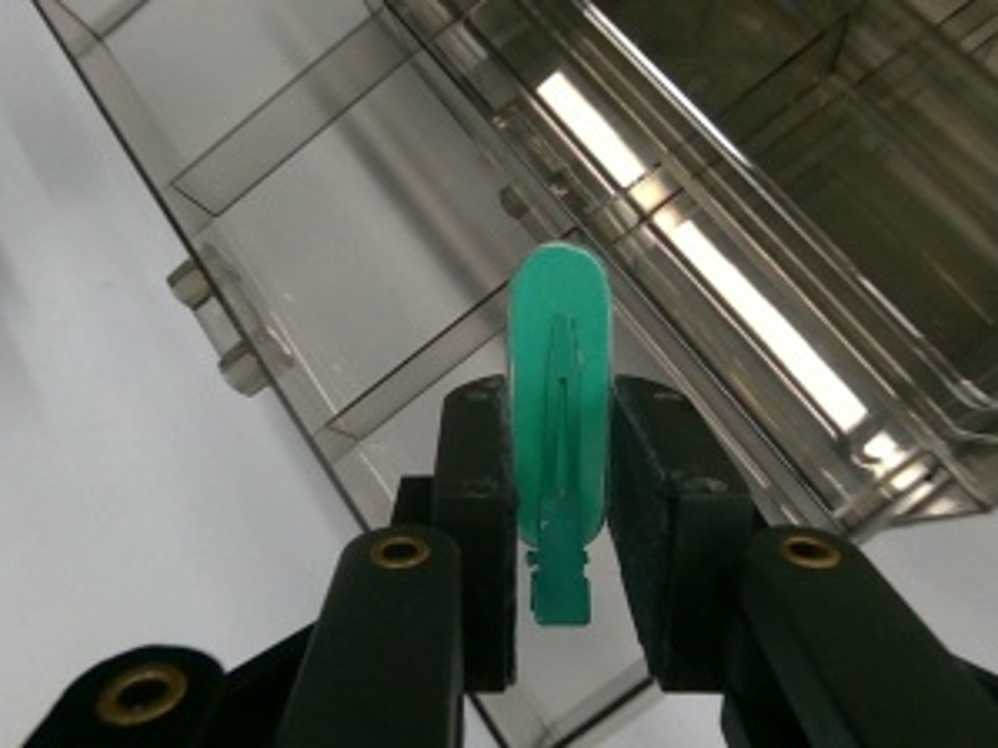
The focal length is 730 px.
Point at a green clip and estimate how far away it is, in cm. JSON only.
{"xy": [559, 298], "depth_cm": 9.5}
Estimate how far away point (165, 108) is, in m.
0.279
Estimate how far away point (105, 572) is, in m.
0.236
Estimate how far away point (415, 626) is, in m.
0.062
